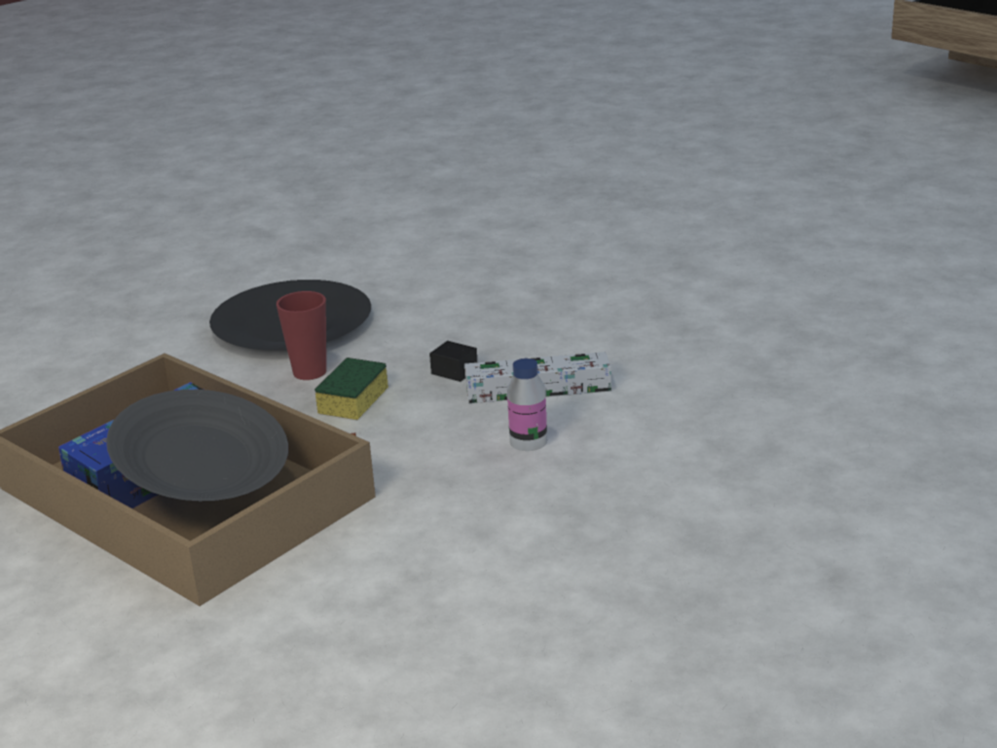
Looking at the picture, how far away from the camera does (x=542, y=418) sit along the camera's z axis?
1.740m

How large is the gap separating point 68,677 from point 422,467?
492 mm

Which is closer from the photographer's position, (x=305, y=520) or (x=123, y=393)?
(x=305, y=520)

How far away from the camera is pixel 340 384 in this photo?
1847 mm

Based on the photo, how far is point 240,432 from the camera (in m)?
1.691

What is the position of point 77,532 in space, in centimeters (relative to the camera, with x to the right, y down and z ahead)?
(-47.9, 18.0, 163.8)

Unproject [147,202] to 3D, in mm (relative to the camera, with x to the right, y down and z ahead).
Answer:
(-627, -307, 2569)

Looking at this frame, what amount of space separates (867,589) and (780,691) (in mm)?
190

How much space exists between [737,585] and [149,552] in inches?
24.54

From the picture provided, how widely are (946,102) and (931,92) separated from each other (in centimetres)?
7.3

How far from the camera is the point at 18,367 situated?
201.8 cm

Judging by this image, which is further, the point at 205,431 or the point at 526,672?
the point at 205,431

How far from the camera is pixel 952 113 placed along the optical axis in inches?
109.36

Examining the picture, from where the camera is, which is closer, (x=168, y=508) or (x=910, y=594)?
(x=910, y=594)

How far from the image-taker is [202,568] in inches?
58.88

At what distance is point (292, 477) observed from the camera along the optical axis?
1.719 metres

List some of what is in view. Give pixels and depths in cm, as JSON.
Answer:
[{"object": "box", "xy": [551, 371], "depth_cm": 185.2}, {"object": "plate", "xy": [261, 320], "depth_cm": 210.3}]

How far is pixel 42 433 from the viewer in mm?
1748
